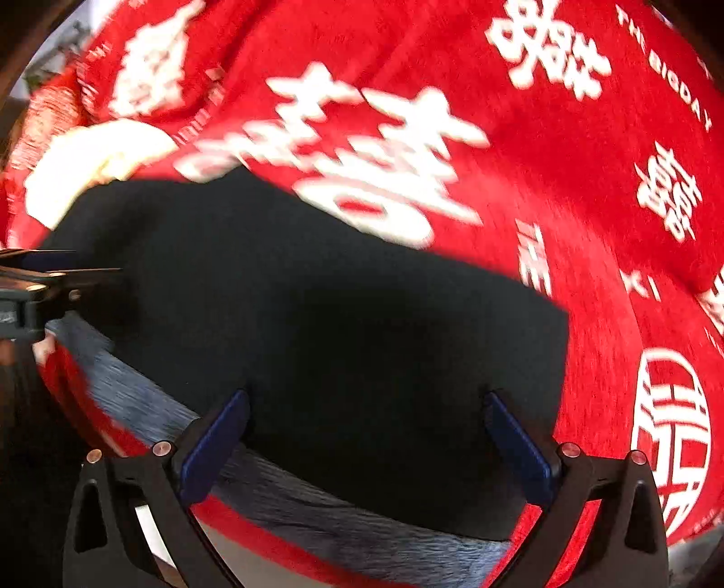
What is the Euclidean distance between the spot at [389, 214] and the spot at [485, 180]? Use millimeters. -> Roughly 171 mm.
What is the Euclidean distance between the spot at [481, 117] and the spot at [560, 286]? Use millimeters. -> Roughly 243 mm.
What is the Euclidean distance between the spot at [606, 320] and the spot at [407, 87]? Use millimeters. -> Roughly 368 mm.
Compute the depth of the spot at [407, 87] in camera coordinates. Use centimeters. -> Approximately 28.9 cm.
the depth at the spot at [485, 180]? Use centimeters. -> 30.0 cm, roughly.
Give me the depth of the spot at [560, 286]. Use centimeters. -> 21.1 cm, roughly.
